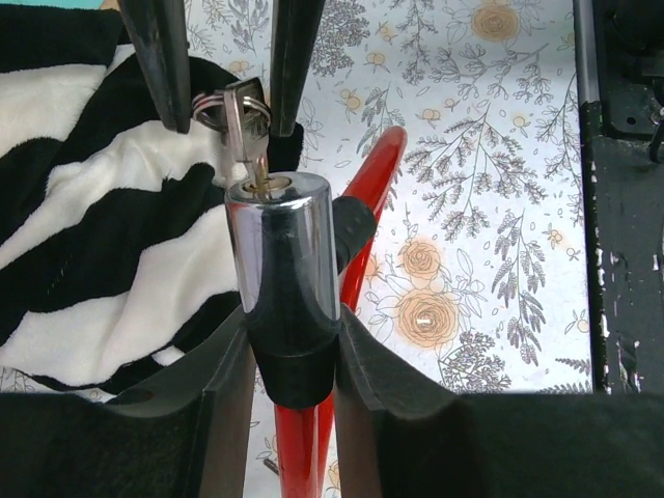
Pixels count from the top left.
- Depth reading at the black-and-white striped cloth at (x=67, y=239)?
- The black-and-white striped cloth at (x=67, y=239) appears at a camera distance of 0.233 meters.
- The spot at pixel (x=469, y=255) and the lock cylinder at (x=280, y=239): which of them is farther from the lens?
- Of the two, the spot at pixel (x=469, y=255) and the lock cylinder at (x=280, y=239), the farther is the spot at pixel (x=469, y=255).
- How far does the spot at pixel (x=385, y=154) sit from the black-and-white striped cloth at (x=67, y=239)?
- The distance of the black-and-white striped cloth at (x=67, y=239) from the spot at pixel (x=385, y=154) is about 0.176 meters.
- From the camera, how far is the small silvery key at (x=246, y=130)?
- The small silvery key at (x=246, y=130) has a depth from the camera of 0.097 meters.
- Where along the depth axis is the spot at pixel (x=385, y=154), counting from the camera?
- Measured from the camera, the spot at pixel (x=385, y=154) is 0.178 meters away.
